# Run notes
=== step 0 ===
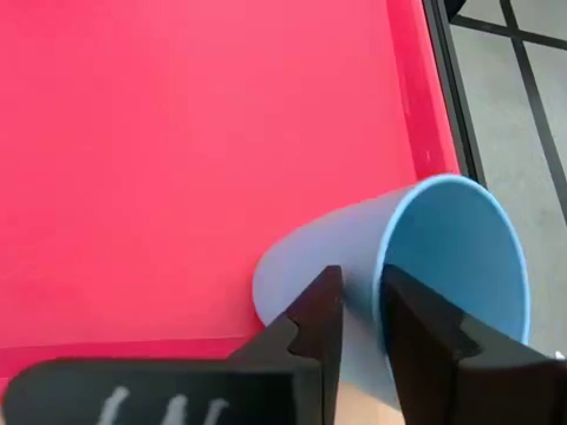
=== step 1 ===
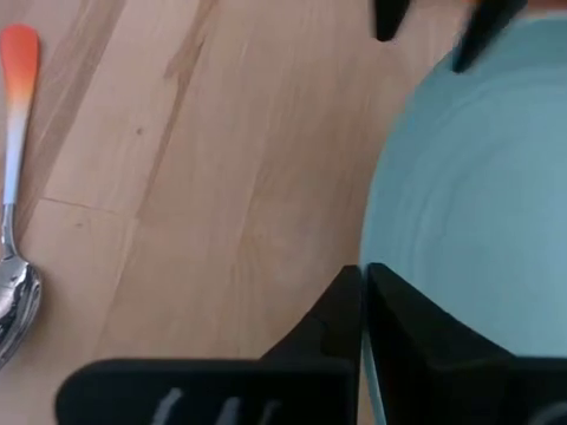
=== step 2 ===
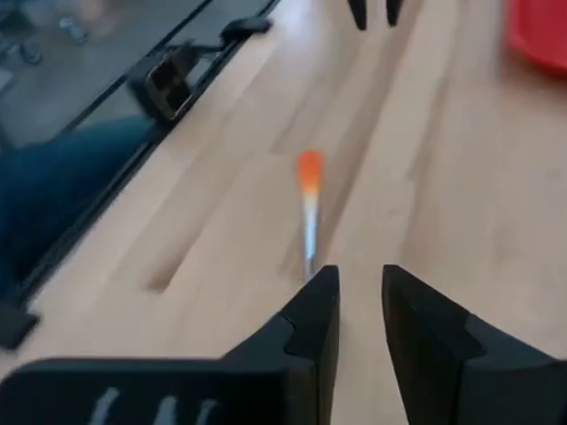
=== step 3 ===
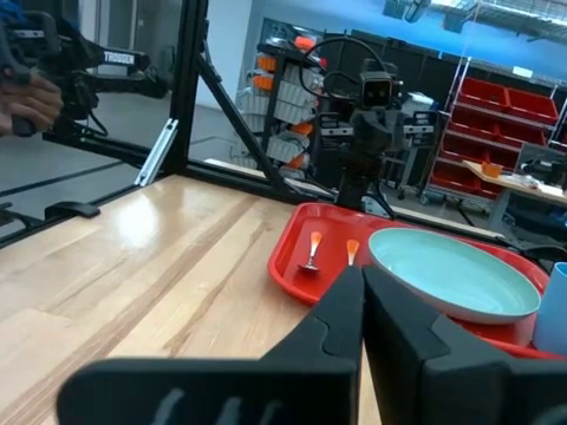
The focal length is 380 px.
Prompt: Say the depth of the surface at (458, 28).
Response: 4206 mm

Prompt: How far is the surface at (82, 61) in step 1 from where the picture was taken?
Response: 201 mm

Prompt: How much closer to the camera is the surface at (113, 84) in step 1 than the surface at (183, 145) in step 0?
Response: 32 mm

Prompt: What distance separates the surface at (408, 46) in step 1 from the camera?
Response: 205 mm

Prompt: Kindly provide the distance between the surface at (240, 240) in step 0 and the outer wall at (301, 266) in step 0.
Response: 86 mm

